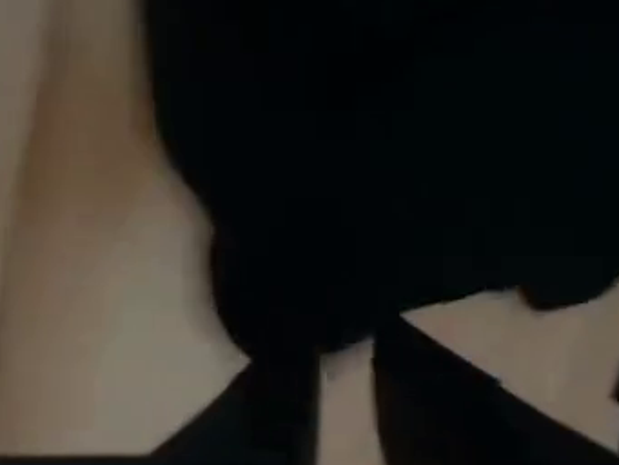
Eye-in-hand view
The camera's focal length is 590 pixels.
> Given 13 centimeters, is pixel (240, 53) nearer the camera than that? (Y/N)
N
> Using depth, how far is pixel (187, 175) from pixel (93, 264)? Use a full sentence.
A straight line from pixel (187, 175) to pixel (93, 264) would be 5.3 centimeters long.
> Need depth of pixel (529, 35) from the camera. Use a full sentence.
From the lens, pixel (529, 35) is about 24.1 centimeters away.
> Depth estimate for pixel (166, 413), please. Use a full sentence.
In camera coordinates, pixel (166, 413) has a depth of 25.7 centimeters.
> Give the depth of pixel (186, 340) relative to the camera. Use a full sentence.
In this image, the depth of pixel (186, 340) is roughly 25.2 centimeters.
